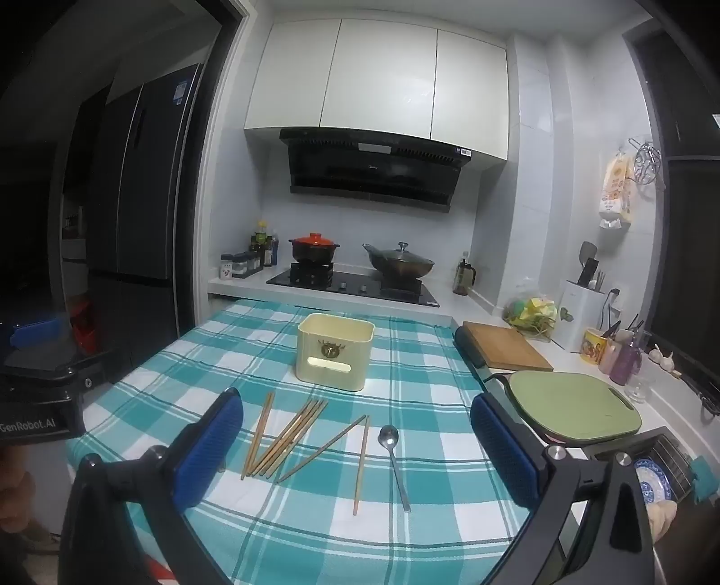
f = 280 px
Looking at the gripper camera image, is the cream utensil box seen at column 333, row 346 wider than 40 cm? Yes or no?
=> no
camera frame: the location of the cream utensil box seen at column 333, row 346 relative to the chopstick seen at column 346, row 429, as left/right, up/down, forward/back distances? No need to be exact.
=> left by 3 cm, up by 14 cm, forward by 9 cm
